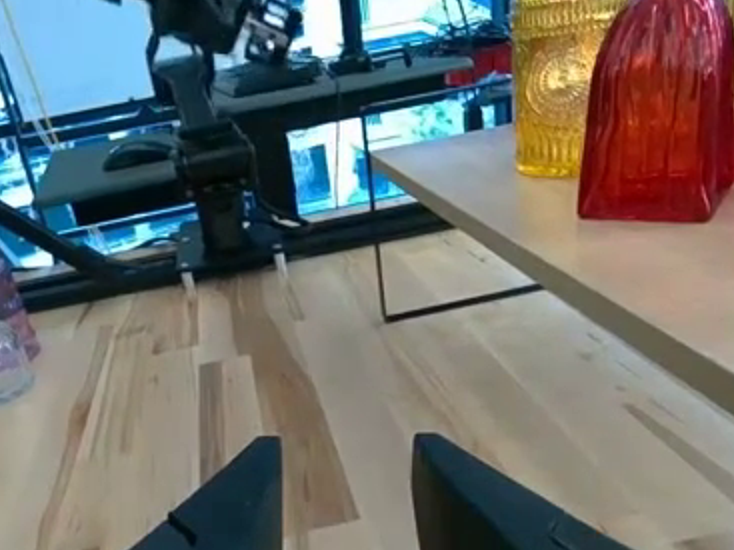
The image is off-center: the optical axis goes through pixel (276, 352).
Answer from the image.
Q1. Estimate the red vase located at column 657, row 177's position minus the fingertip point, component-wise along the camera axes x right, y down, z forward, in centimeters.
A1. (13.7, -8.9, 15.0)

